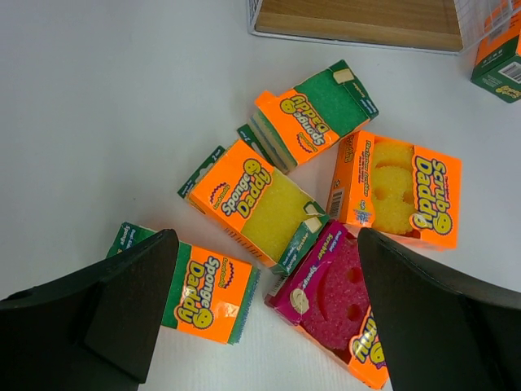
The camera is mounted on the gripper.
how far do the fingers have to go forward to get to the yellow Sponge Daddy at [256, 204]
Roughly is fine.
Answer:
100 mm
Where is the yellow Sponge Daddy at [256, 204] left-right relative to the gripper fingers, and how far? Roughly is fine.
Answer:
left 9 mm
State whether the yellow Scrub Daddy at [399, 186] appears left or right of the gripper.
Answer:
right
